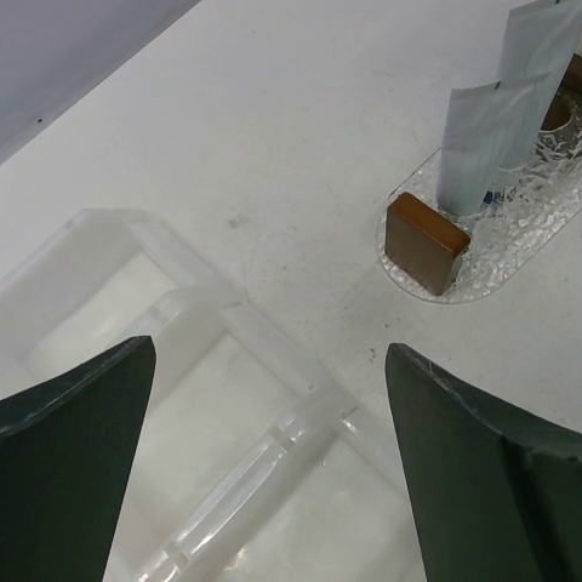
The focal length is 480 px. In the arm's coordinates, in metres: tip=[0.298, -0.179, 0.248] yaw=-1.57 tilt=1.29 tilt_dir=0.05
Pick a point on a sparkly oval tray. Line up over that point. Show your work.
Sparkly oval tray: pixel (513, 241)
Going straight down, the gripper lands at: (319, 426)
Error right in the image ~ 0.158 m
Error up in the image ~ 0.155 m
Image right, in the arm's axes = (cos(yaw), sin(yaw)) = (cos(-1.57), sin(-1.57)) = (0.001, -1.000)
Image up, in the arm's axes = (-sin(yaw), cos(yaw)) = (1.000, 0.001)
Move = error right * image right + error up * image up = 0.158 * (0.001, -1.000) + 0.155 * (1.000, 0.001) = (0.155, -0.158) m
Target = tip + move = (0.298, -0.179) + (0.155, -0.158) = (0.453, -0.337) m
Distance to move = sqrt(0.155**2 + (-0.158)**2) = 0.221 m
Lined up to begin with (within 0.02 m)? 0.221 >= 0.02, so no
